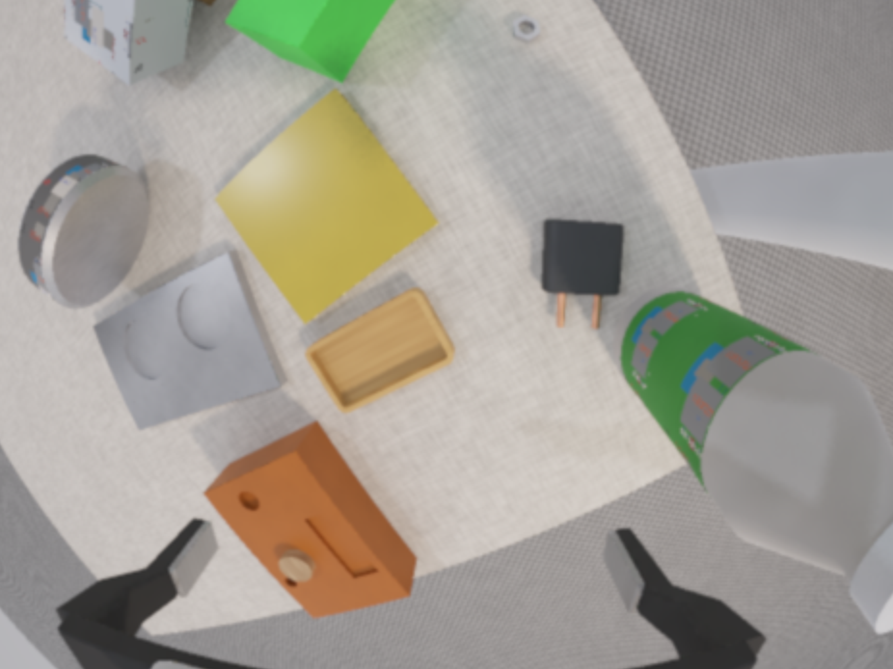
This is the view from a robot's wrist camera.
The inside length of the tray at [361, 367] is 0.07 m.
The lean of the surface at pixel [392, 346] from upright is 90°.
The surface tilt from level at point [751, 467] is 64°.
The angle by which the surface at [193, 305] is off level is 1°.
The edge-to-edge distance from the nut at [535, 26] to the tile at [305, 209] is 0.09 m.
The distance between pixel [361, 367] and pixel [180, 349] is 0.12 m.
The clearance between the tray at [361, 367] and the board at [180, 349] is 0.02 m.
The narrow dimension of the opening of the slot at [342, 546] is 0.02 m.
